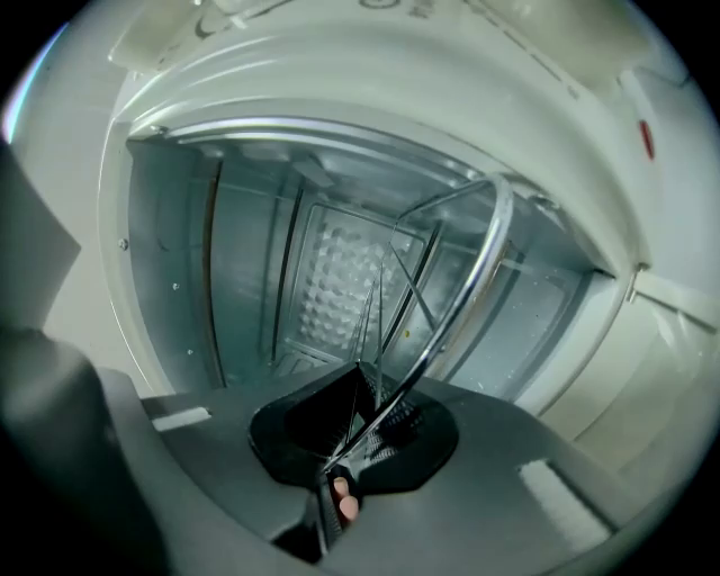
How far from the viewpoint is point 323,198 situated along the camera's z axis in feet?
0.779

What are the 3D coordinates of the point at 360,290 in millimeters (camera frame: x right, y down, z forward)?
(0, 12, 286)

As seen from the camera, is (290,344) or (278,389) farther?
(290,344)

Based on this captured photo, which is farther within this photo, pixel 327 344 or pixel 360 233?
pixel 327 344

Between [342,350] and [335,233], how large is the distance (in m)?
0.227

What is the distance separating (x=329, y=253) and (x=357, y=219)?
0.230ft

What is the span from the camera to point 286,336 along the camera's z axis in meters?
0.330

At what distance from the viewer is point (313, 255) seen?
0.899 feet

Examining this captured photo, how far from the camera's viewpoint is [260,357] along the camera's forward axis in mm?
274

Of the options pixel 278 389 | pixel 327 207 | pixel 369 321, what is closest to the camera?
pixel 278 389

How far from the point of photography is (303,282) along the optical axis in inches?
11.49

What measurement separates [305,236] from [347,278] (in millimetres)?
97

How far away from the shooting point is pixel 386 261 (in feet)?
0.863

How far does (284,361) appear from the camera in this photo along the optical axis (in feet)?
0.984

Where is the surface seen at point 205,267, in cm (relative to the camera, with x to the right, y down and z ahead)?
(-12.2, -1.3, 10.6)

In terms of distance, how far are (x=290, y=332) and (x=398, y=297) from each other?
231 millimetres

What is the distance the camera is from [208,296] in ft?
0.382

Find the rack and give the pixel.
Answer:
(478, 269)
